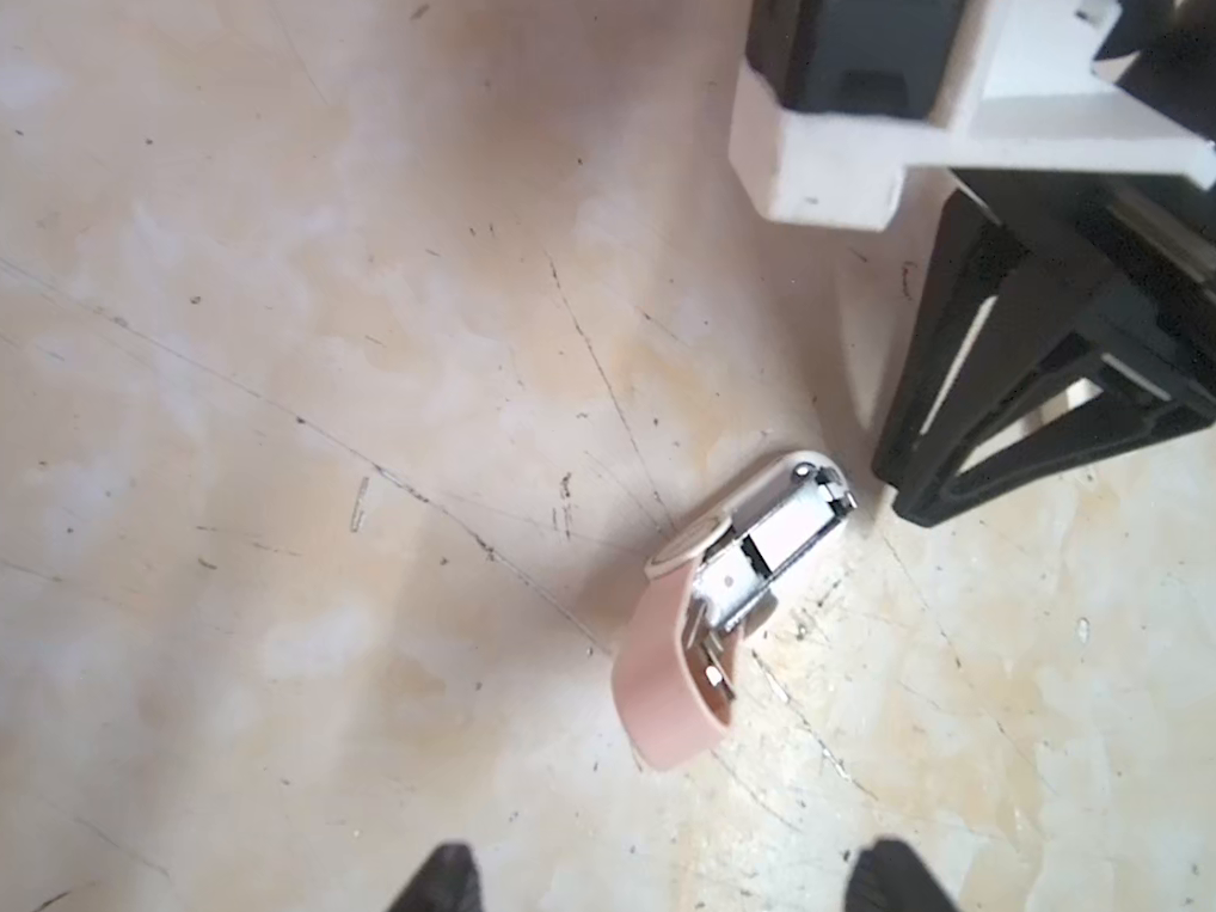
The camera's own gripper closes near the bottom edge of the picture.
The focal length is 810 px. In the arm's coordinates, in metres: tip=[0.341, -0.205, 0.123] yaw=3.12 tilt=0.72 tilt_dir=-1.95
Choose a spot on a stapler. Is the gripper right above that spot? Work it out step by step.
Stapler: pixel (730, 593)
Going straight down, the gripper lands at: (524, 742)
Error right in the picture ≈ 0.049 m
Error up in the picture ≈ 0.035 m
Picture right, in the arm's axes = (cos(yaw), sin(yaw)) = (cos(3.12), sin(3.12)) = (-1.000, 0.022)
Picture up, in the arm's axes = (-sin(yaw), cos(yaw)) = (-0.022, -1.000)
Move = error right × picture right + error up × picture up = 0.049 × (-1.000, 0.022) + 0.035 × (-0.022, -1.000) = (-0.050, -0.034) m
New position = tip + move = (0.341, -0.205) + (-0.050, -0.034) = (0.291, -0.239) m
Length of the move = √((-0.050)² + (-0.034)²) = 0.060 m
Lined up (within 0.02 m)? 0.060 ≥ 0.02, so no
